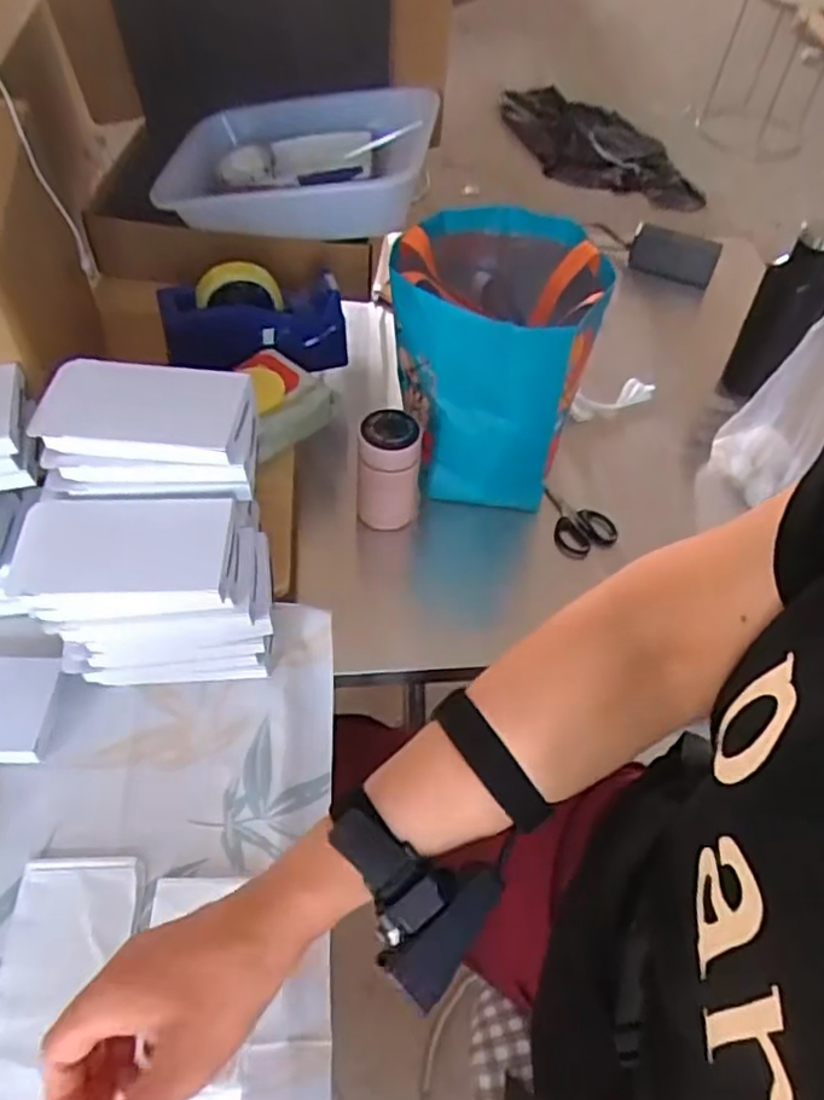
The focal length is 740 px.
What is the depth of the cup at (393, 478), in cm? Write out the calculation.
Endpoints: (390, 409), (388, 532)
True size ~ 12.9 cm
Size in the image = sqrt((390 - 388)**2 + (532 - 409)**2) = 123 px
Distance from the camera = focal length * true size / size in the image = 740 * 12.9 / 123 = 77.6 cm
